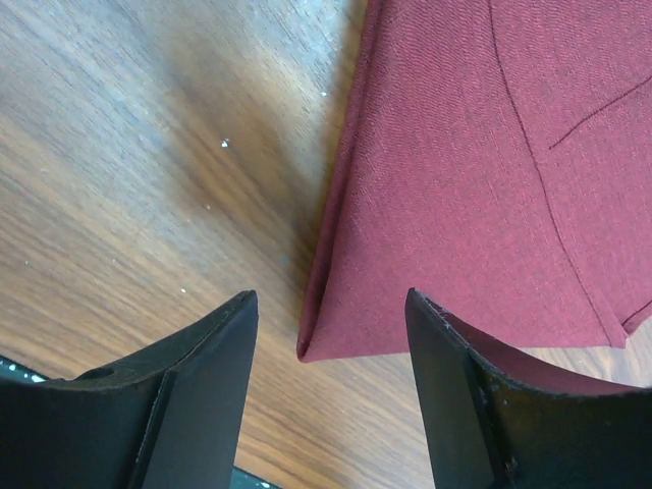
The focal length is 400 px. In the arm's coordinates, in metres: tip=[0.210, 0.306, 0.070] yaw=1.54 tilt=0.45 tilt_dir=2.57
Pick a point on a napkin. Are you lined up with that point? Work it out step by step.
Napkin: pixel (459, 183)
Going straight down, the gripper lands at: (302, 232)
Gap right in the picture ~ 0.081 m
Gap up in the picture ~ 0.020 m
Picture right, in the arm's axes = (cos(yaw), sin(yaw)) = (cos(1.54), sin(1.54)) = (0.031, 1.000)
Picture up, in the arm's axes = (-sin(yaw), cos(yaw)) = (-1.000, 0.031)
Move = gap right * picture right + gap up * picture up = 0.081 * (0.031, 1.000) + 0.020 * (-1.000, 0.031) = (-0.017, 0.082) m
New position = tip + move = (0.210, 0.306) + (-0.017, 0.082) = (0.193, 0.388) m
Length of the move = sqrt((-0.017)**2 + 0.082**2) = 0.084 m
Lined up (within 0.02 m)? 0.084 >= 0.02, so no
